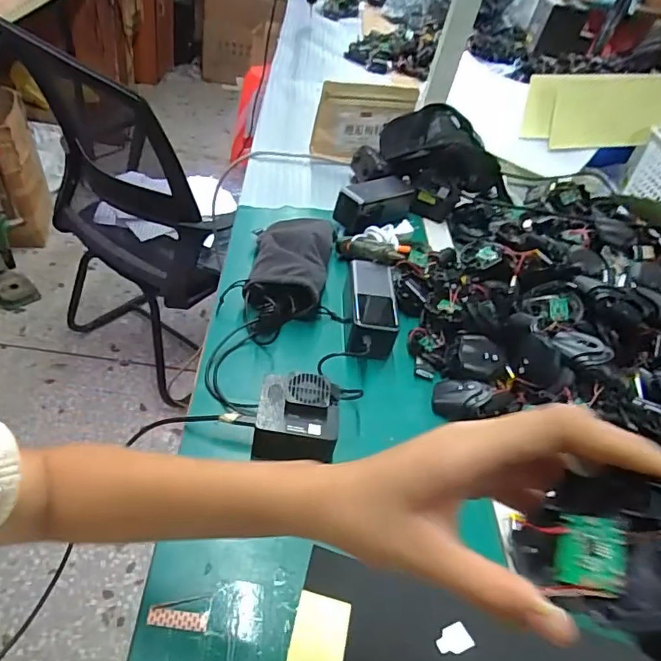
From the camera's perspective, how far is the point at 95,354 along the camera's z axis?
145.1cm

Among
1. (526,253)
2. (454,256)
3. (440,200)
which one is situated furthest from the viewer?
(440,200)

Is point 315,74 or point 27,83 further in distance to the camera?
point 27,83

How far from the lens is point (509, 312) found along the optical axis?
65.7 cm

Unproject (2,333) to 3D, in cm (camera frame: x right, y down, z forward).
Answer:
(-95.4, 1.0, 138.6)

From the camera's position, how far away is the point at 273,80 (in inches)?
51.33

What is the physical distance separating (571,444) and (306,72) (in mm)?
1448

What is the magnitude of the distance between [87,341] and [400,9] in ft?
4.88

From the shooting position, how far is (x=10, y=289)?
147.3 cm

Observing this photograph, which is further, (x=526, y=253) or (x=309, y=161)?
(x=309, y=161)

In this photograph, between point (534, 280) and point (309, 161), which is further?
point (309, 161)

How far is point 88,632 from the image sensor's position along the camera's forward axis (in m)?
0.90

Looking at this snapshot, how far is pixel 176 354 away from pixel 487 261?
102.5 cm

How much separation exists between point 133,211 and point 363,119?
1.738ft

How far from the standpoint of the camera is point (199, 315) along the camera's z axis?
1.64 meters

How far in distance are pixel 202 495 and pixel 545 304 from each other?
483 millimetres

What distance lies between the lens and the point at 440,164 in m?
0.86

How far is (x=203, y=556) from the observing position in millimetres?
394

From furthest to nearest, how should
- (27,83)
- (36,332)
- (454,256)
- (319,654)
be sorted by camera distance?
(27,83), (36,332), (454,256), (319,654)

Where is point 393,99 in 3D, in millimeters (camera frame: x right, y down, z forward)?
(101, -393, 944)

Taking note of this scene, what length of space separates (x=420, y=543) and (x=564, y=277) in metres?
0.53

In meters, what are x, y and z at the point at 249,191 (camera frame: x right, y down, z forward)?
(-0.151, -0.246, 0.938)

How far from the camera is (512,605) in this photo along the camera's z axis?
0.17 metres
